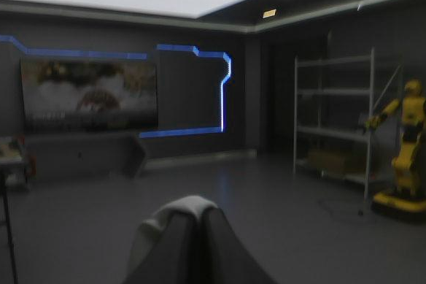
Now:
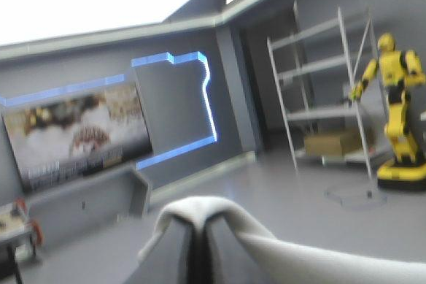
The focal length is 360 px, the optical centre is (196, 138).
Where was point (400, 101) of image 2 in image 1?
[414, 141]
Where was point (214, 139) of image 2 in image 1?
[220, 130]
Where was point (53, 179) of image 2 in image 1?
[56, 127]
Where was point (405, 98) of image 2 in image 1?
[420, 140]
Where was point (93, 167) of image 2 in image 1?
[97, 126]
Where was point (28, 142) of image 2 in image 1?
[39, 89]
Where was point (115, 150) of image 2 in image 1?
[122, 116]
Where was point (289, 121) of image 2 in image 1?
[299, 132]
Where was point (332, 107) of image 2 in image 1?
[345, 128]
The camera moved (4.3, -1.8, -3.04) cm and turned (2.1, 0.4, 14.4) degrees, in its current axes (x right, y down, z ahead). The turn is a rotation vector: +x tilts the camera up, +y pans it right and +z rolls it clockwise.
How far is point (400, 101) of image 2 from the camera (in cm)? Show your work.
In image 1: (414, 141)
Lens distortion: small
Without the rotation = (414, 141) rotated by (-2.1, -0.4, -14.4) degrees = (406, 100)
Parallax in x = 406 - 400 = 6 px, too small to triangulate
Depth ≈ 342.2 cm
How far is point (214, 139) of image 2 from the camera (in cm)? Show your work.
In image 1: (220, 130)
Lens distortion: small
Without the rotation = (220, 130) rotated by (-2.1, -0.4, -14.4) degrees = (216, 138)
Parallax in x = 216 - 214 = 2 px, too small to triangulate
Depth ≈ 536.7 cm
